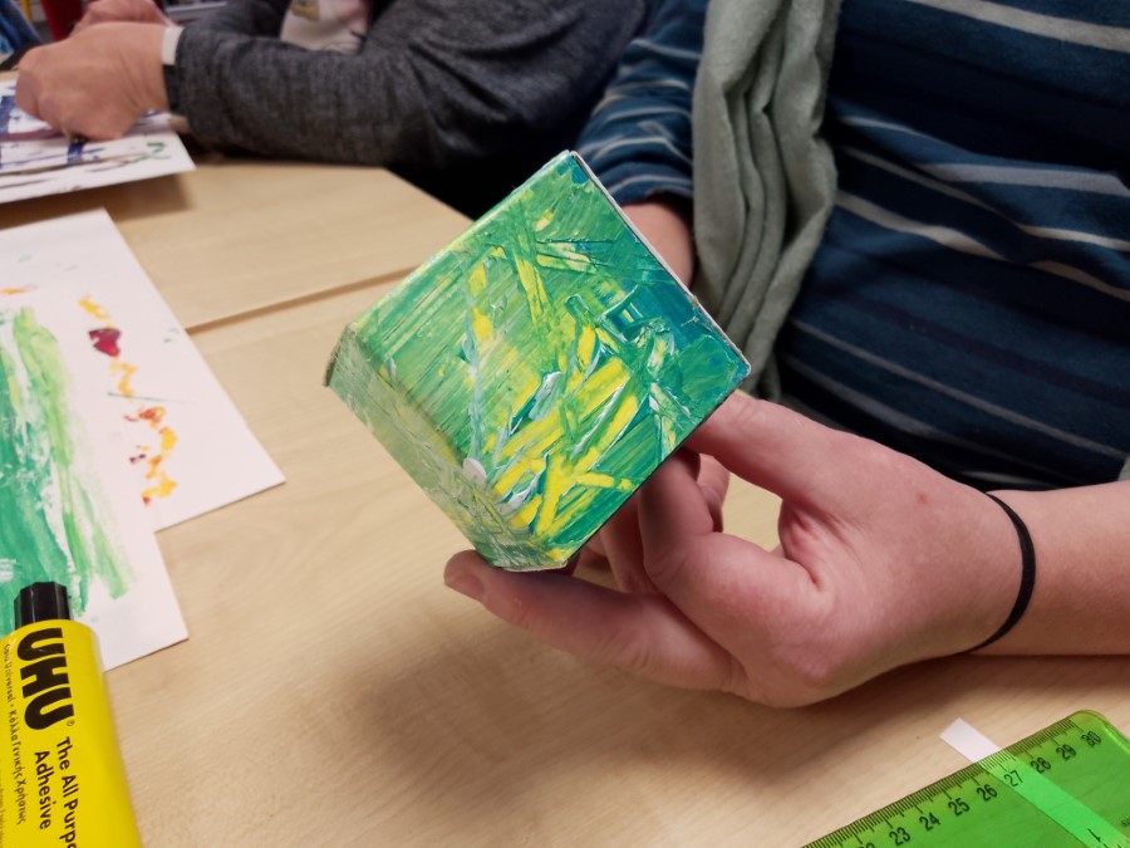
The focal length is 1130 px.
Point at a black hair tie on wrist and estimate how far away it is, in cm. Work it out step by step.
Location: (1023, 574)
Opposite edges: (1010, 630), (1020, 516)
Span in the image = √((1020 − 1010)² + (630 − 516)²) = 114 px
True span ≈ 3.1 cm
Depth = focal length × true span ÷ span in the image = 1130 × 3.1 ÷ 114 = 30.7 cm
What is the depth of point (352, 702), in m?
0.31
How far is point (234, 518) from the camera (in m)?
0.37
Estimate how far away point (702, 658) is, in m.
0.30
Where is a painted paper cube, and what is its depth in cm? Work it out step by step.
Location: (538, 368)
Opposite edges: (425, 489), (647, 248)
Span in the image = √((647 − 425)² + (489 − 248)²) = 328 px
True span ≈ 7.6 cm
Depth = focal length × true span ÷ span in the image = 1130 × 7.6 ÷ 328 = 26.2 cm
